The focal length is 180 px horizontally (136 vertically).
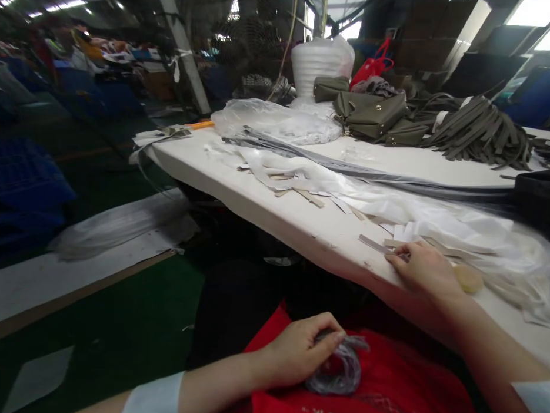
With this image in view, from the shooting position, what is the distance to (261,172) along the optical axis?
60.0cm

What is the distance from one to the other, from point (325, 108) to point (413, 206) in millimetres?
842

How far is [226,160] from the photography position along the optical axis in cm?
70.0

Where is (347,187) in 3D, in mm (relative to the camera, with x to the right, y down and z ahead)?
(210, -72, 504)

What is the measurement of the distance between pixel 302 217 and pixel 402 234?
0.242 m

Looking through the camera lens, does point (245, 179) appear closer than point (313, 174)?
No

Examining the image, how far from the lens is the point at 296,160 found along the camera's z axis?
59.7 centimetres

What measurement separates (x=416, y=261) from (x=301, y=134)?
753 millimetres

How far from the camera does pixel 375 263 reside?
34.5 centimetres

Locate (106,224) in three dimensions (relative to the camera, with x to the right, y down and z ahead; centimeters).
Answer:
(-97.7, 13.7, 128.3)

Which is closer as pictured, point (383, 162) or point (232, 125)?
point (383, 162)

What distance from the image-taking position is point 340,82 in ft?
3.136

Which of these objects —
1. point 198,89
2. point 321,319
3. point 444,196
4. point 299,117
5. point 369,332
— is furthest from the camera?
point 198,89

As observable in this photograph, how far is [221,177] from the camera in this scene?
2.044 feet

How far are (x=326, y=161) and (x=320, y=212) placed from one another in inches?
11.70

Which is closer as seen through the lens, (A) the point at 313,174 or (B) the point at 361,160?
(A) the point at 313,174

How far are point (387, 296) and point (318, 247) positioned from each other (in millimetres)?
198

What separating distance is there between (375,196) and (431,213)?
0.152m

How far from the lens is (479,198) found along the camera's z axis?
1.415ft

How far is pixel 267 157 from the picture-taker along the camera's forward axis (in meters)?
0.630

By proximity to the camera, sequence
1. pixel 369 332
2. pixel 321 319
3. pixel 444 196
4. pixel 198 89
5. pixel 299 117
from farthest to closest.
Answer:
pixel 198 89 > pixel 299 117 > pixel 444 196 > pixel 369 332 > pixel 321 319

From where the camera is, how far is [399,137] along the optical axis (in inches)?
28.37

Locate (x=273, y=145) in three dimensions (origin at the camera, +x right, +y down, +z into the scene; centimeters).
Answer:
(-0.3, -32.1, 74.3)
